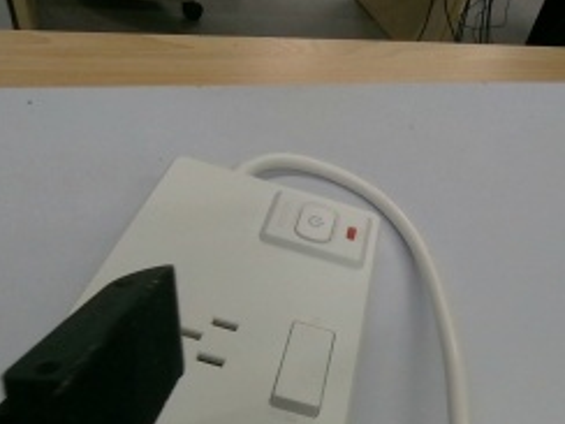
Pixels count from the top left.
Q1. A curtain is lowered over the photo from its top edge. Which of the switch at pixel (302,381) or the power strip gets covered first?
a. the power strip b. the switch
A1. a

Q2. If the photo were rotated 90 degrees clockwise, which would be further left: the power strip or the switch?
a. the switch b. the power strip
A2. a

